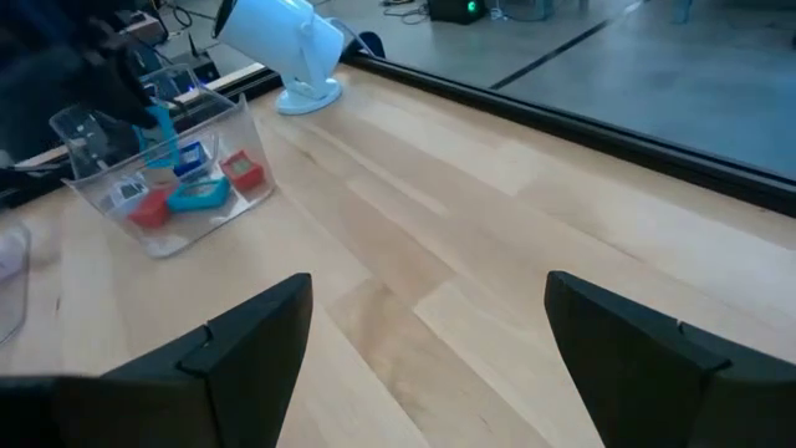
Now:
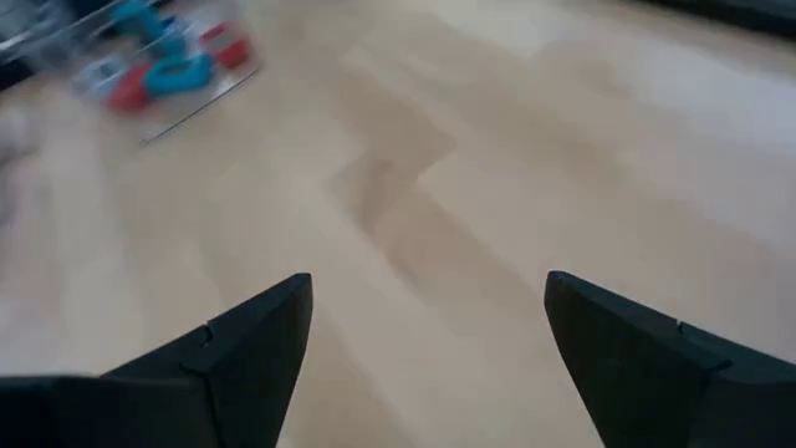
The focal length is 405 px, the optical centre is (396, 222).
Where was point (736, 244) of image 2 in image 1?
hidden
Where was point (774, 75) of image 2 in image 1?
[716, 222]
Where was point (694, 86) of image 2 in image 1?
[652, 228]
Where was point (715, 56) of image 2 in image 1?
[667, 202]
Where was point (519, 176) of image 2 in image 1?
[504, 307]
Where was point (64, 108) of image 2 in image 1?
[88, 220]
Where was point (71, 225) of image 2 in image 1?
[82, 340]
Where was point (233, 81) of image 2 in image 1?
[247, 203]
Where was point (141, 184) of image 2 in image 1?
[154, 300]
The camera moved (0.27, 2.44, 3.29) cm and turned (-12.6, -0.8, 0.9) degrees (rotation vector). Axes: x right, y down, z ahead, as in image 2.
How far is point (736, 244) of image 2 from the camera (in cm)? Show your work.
Match in image 1: hidden, so can't triangulate
Depth ≈ 19.6 cm
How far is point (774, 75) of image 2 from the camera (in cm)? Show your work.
Match in image 1: (716, 222)
Lens distortion: small
Without the rotation = (716, 222) rotated by (12.6, 0.8, -0.9) degrees = (733, 126)
Shift in y = 126 - 75 = 51 px
Pixels from centre = 126 - 222 = -96 px
Depth = (focal length × move down - pixels from centre × move ahead) / shift = (405 × 2.44 - (-96) × 3.29) / 51 = (988.2 - (-315.84)) / 51 = 1304.04 / 51 = 25.6 cm
